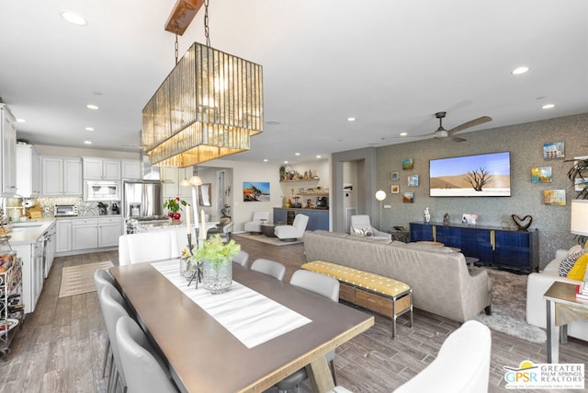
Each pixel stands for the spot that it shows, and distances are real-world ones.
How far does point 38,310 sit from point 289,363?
3973 millimetres

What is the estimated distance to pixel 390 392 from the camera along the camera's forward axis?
6.20 feet

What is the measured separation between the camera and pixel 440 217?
625cm

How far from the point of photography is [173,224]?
501 centimetres

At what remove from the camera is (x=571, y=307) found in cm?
206

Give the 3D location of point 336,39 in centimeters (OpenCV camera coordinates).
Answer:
(35, -129, 224)

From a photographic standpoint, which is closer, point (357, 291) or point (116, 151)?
point (357, 291)

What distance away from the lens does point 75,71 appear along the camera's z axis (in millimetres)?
2783

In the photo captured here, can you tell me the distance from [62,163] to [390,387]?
796cm

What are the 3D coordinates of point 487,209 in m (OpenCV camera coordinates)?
(3.93, 0.26, 5.54)

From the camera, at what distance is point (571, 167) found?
4.52 metres

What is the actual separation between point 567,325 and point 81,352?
4.48 m

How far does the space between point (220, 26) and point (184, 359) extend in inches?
86.7

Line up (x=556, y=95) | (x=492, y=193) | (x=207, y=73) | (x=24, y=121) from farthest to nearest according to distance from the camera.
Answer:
(x=492, y=193) → (x=24, y=121) → (x=556, y=95) → (x=207, y=73)

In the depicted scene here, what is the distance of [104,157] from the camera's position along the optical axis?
281 inches

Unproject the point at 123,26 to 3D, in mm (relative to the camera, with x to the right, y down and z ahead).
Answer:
(-1295, -1291, 2072)

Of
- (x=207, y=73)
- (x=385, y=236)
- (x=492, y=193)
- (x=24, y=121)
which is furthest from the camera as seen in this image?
(x=385, y=236)

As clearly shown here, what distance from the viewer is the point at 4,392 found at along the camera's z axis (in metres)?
1.97

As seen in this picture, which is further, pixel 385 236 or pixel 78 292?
pixel 385 236

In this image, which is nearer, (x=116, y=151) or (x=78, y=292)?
(x=78, y=292)

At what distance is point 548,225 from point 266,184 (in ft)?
27.0

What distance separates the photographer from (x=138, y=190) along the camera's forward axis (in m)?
6.73

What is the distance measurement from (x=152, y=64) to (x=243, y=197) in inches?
300
